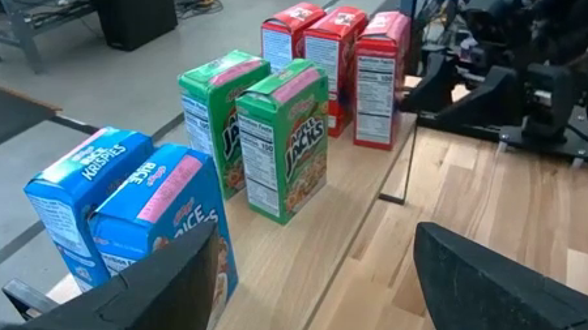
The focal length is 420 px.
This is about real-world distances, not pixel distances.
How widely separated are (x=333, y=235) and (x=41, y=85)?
3.225 meters

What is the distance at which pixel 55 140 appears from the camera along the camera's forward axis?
2377mm

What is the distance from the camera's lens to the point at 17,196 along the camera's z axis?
1980 mm

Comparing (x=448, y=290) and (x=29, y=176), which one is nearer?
(x=448, y=290)

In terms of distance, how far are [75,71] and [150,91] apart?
783mm

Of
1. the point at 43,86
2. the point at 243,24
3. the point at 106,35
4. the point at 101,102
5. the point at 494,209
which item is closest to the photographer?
the point at 494,209

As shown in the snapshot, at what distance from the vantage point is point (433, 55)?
0.475 metres

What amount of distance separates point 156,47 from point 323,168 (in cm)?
336.6

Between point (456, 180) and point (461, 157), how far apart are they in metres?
0.063

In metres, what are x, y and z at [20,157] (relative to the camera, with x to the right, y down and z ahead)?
(-1.486, -0.043, 2.242)

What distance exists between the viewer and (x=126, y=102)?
106.77 inches

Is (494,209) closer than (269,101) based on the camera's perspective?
No

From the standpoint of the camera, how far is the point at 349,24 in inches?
16.99

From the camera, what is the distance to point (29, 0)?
294.4cm

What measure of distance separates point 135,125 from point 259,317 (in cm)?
237.4

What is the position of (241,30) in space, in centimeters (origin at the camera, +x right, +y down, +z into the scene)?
(-45.7, -115.7, 363.6)

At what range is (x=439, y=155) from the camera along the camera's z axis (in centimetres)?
69.6

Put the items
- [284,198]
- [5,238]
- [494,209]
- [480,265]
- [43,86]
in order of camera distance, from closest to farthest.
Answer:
[480,265], [284,198], [494,209], [5,238], [43,86]

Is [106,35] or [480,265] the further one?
[106,35]

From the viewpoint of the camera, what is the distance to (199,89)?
0.342m

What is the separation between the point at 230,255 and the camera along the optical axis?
0.309 m

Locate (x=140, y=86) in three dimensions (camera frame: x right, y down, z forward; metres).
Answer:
(-1.054, -0.537, 2.876)

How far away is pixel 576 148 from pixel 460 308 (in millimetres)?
705
